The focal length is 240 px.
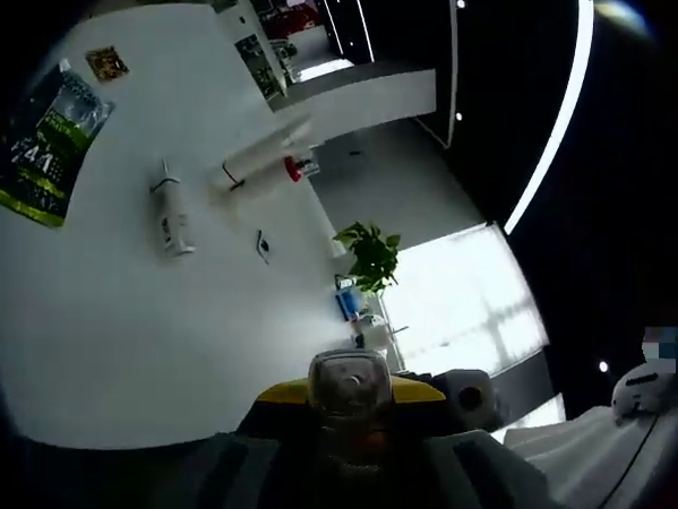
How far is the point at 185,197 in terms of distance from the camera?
0.256 meters

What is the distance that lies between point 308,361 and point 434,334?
223.6cm

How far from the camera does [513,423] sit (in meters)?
1.657

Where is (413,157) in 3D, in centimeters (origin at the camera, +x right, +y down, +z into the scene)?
(108.5, -144.5, 321.5)

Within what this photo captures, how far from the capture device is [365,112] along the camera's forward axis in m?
2.573

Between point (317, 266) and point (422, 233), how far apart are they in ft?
7.229

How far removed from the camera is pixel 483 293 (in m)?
2.352

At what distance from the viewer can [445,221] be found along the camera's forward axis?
277.2cm

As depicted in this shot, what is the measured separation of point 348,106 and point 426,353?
2937 mm

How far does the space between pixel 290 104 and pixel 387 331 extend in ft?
8.318

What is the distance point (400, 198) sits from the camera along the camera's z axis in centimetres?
300.0

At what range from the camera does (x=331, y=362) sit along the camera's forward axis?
3.42 inches

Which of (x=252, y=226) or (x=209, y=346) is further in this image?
(x=252, y=226)

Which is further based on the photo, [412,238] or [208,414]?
[412,238]

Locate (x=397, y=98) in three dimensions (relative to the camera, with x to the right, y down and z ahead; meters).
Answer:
(0.701, -1.946, 2.450)

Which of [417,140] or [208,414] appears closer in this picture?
[208,414]

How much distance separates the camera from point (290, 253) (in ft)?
2.021

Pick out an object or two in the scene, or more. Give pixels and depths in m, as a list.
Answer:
- red-capped bottle (298, 170): 0.363 m
